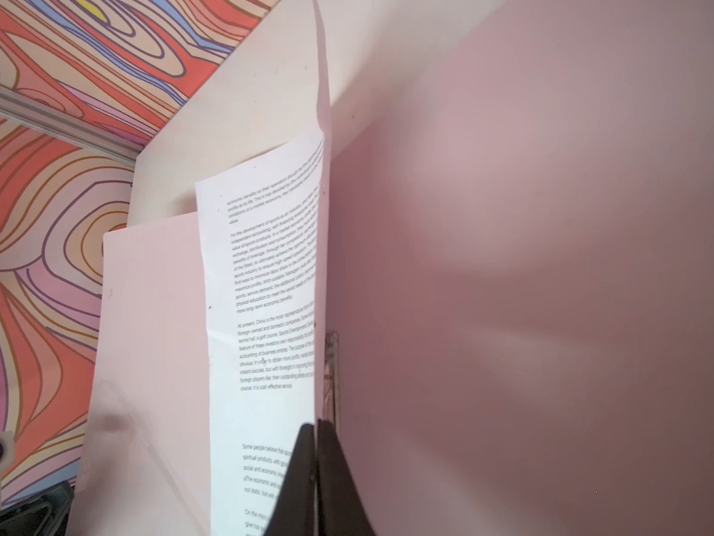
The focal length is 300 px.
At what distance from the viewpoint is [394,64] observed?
19.6 cm

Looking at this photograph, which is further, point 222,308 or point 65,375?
point 65,375

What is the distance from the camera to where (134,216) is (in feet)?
1.617

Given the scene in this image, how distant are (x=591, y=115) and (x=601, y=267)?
57 mm

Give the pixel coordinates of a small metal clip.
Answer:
(332, 366)

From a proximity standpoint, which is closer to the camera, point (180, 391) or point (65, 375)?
point (180, 391)

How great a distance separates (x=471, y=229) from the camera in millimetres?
154

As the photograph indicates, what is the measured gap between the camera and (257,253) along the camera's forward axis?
18.5cm

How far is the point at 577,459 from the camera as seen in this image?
122 mm

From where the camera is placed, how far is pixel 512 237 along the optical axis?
0.472ft

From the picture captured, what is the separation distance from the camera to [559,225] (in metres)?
0.135

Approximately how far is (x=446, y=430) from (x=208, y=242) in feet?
0.633

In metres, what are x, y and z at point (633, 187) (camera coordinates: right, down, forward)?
(0.097, -0.027, 0.124)

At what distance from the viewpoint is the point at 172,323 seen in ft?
0.775

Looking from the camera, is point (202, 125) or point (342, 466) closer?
point (342, 466)

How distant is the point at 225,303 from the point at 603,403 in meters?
0.191

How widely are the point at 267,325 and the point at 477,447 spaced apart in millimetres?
116

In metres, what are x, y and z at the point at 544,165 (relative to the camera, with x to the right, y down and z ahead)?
(0.078, -0.041, 0.141)
